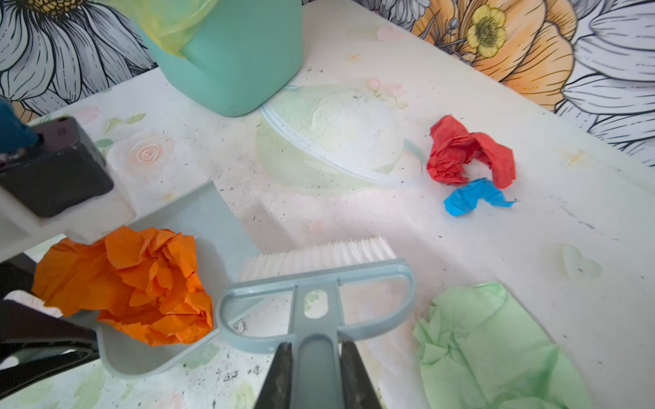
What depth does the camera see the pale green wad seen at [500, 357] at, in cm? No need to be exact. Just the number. 20
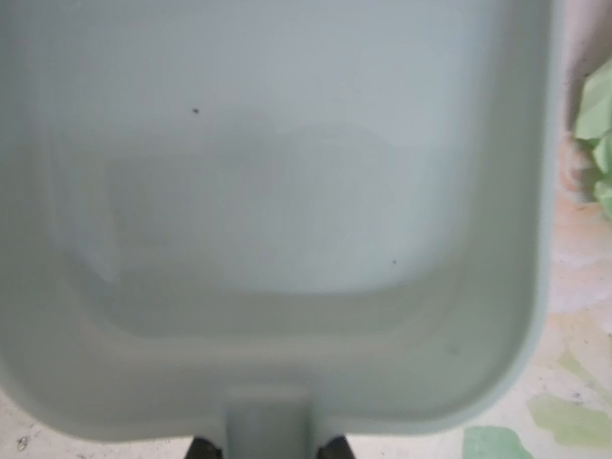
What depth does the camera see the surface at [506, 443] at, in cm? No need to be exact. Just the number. 16
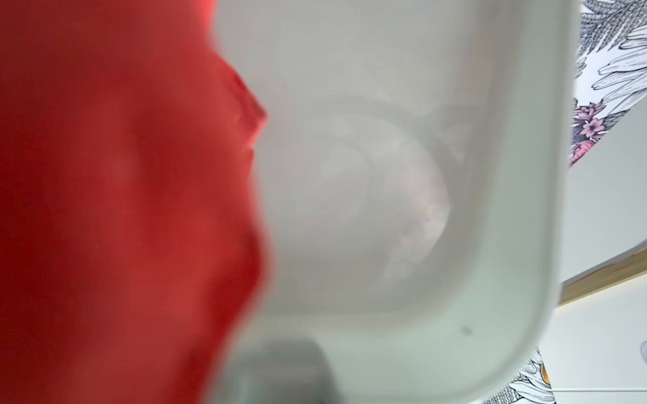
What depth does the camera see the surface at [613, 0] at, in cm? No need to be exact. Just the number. 45
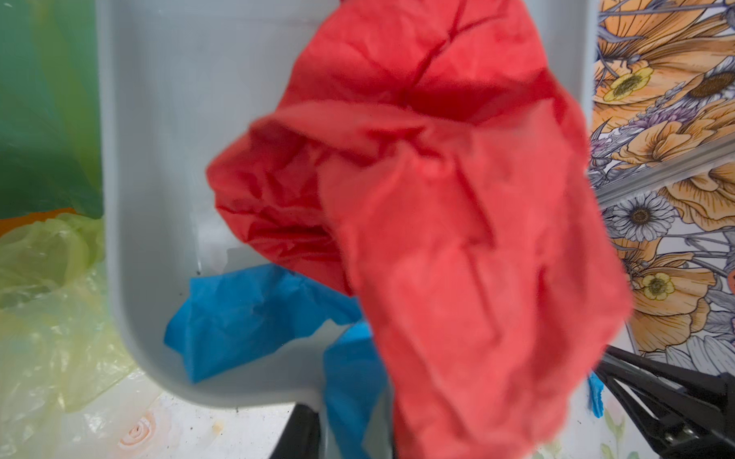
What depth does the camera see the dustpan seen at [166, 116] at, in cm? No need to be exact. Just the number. 9
